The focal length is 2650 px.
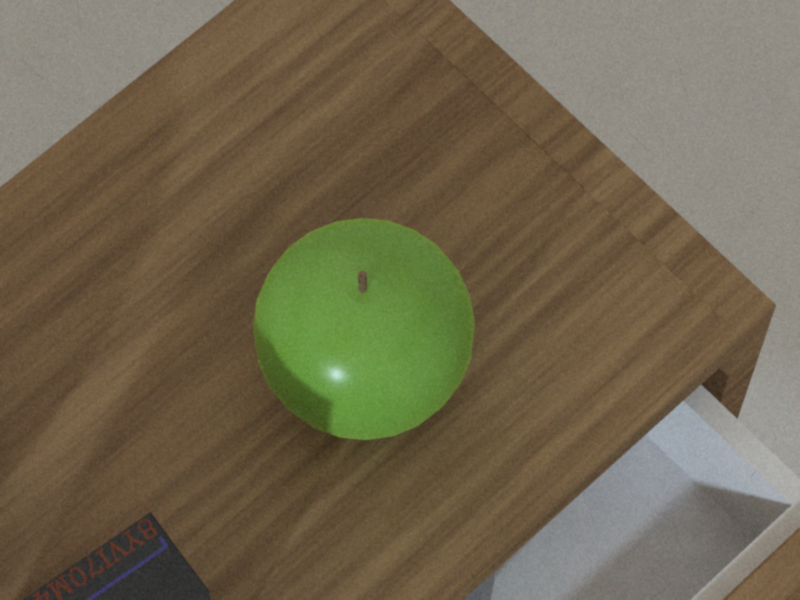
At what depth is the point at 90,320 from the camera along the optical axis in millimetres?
812

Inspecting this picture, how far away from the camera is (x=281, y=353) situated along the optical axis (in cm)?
75.8

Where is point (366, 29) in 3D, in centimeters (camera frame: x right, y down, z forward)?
(-1.1, -8.7, 85.2)

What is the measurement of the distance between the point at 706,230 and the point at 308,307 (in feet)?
4.497

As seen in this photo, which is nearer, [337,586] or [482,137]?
[337,586]

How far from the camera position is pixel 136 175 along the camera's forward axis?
2.729 ft

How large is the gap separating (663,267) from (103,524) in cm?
18.9

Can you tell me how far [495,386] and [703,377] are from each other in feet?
0.215

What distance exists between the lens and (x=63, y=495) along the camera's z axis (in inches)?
31.11

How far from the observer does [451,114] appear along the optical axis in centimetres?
84.0

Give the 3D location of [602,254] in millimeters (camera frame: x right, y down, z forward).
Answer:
(63, -14, 821)

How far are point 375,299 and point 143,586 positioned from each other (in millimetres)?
108

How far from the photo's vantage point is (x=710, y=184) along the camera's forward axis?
211.1 centimetres

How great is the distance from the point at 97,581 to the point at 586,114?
1.465 metres

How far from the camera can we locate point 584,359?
808 millimetres

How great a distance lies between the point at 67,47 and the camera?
2.159 m

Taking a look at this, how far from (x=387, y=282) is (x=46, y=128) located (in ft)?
4.633

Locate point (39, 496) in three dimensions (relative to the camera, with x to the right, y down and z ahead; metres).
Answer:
(-0.108, 0.059, 0.790)

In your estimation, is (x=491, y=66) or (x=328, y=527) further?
(x=491, y=66)

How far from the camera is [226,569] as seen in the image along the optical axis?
78.1 centimetres
